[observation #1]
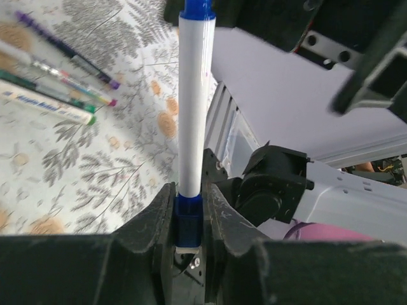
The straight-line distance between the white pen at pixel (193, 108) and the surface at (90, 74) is 25.1 cm.
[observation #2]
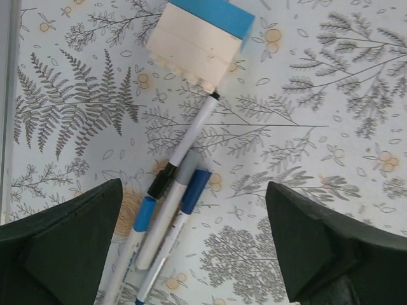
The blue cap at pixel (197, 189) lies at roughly 23.3 cm from the camera.
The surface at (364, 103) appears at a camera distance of 22.8 cm.
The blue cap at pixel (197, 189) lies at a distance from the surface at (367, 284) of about 17.5 cm.
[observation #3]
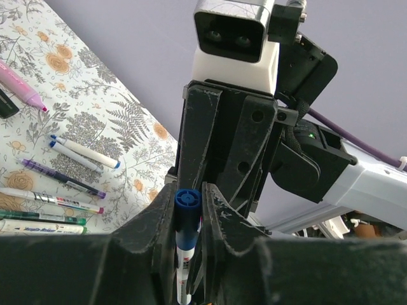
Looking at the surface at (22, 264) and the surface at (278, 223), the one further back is the surface at (278, 223).
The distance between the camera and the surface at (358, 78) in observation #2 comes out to 22.7 cm.
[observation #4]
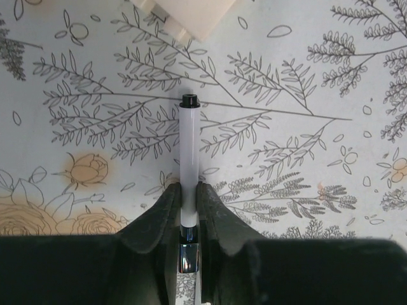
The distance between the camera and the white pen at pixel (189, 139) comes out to 13.1 cm.
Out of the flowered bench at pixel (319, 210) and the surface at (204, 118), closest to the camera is the surface at (204, 118).
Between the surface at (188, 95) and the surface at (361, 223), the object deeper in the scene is the surface at (361, 223).
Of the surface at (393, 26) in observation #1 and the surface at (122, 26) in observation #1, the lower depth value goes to the surface at (393, 26) in observation #1.
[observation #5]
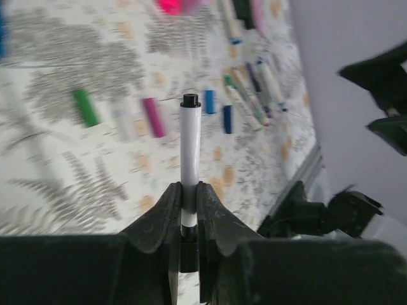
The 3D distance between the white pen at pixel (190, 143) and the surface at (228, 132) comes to 26.8 cm.
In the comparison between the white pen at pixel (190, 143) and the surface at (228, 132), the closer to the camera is the white pen at pixel (190, 143).
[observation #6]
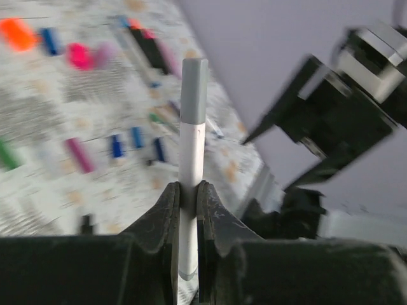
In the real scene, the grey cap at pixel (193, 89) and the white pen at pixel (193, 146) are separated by 2.5 cm, point to point.
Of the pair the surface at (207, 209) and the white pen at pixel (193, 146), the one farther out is the white pen at pixel (193, 146).
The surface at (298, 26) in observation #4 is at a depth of 12.6 cm.
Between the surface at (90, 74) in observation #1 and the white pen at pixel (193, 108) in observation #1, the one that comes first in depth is the white pen at pixel (193, 108) in observation #1.
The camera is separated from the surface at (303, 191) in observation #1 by 29.3 cm.
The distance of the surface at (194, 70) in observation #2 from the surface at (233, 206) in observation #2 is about 11.9 cm.
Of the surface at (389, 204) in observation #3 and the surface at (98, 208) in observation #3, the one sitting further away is the surface at (98, 208) in observation #3.
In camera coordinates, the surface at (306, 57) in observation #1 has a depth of 16.8 cm.
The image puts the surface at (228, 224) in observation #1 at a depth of 8.8 cm.
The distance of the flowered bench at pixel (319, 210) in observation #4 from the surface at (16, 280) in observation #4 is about 17.8 cm.
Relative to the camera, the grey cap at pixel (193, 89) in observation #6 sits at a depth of 11.5 cm.
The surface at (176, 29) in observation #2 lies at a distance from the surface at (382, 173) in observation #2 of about 20.4 cm.
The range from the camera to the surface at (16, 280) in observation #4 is 3.0 cm.
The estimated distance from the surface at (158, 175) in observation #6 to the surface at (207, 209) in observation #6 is 31.2 cm.
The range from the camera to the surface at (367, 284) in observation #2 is 6.3 cm.
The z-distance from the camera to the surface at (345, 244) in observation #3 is 3.4 cm.
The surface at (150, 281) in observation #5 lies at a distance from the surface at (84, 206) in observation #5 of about 19.0 cm.
